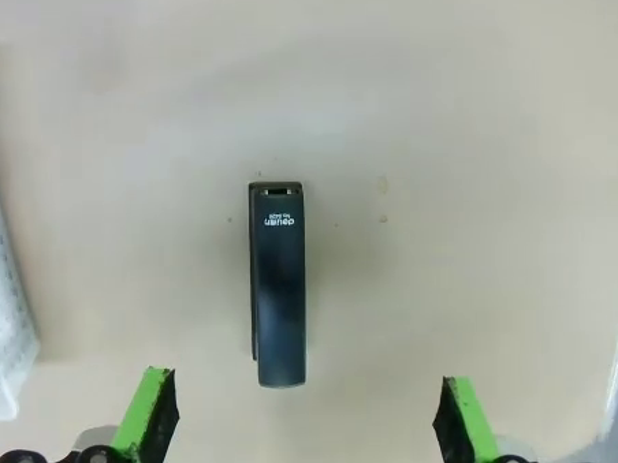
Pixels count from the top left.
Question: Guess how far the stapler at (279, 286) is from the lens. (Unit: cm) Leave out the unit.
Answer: 26.2

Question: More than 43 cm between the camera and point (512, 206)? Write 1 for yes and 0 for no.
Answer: 0

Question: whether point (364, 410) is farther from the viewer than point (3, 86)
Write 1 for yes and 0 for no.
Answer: 1

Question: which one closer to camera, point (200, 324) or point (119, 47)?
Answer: point (119, 47)

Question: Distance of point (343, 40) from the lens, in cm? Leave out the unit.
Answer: 27.1

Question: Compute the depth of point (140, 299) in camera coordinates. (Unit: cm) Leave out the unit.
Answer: 30.1

